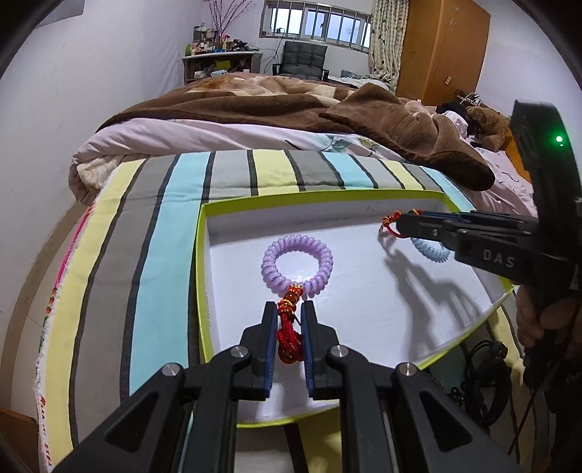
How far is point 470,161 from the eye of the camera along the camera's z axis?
0.383m

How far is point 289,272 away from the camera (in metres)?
0.165

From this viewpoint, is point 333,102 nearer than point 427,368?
No

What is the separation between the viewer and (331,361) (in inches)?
2.93

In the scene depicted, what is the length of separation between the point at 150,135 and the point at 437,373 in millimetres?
595

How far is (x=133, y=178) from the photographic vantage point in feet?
0.735

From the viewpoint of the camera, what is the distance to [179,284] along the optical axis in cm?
14.9

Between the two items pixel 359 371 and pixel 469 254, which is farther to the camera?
pixel 469 254

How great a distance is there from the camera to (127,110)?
39.6 cm

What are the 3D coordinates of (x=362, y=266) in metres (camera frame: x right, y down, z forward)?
(0.062, 0.013, 0.177)

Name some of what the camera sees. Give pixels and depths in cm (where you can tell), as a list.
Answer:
- light blue coil bracelet (429,251)
- brown blanket (291,106): 56.6 cm
- purple coil bracelet (297,265)
- wooden wardrobe (444,47)
- striped cloth (164,237): 17.5 cm

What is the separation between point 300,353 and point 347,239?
0.377ft

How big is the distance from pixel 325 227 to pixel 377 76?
97.92 inches

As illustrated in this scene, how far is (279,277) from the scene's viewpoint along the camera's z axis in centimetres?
15.5

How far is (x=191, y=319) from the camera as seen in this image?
0.440 feet

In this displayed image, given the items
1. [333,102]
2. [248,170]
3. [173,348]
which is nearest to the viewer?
[173,348]

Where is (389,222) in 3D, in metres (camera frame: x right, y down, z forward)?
(0.098, -0.027, 0.199)

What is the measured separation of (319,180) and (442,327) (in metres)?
0.200
